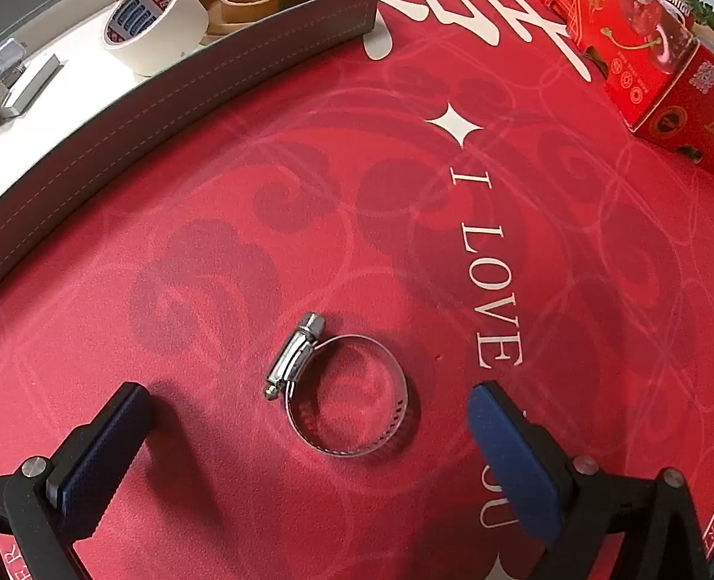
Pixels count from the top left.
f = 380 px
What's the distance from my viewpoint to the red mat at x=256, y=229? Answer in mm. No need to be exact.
127 millimetres

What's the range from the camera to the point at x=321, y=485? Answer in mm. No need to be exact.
102 millimetres

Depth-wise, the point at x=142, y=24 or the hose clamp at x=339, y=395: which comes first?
The hose clamp at x=339, y=395

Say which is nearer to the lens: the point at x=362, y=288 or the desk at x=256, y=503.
The desk at x=256, y=503

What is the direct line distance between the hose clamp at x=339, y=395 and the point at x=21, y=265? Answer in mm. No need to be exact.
140 millimetres

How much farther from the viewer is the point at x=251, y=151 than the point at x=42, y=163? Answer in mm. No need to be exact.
48 millimetres

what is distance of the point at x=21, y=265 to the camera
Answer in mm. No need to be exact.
110 millimetres

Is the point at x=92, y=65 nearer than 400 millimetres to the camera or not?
Yes

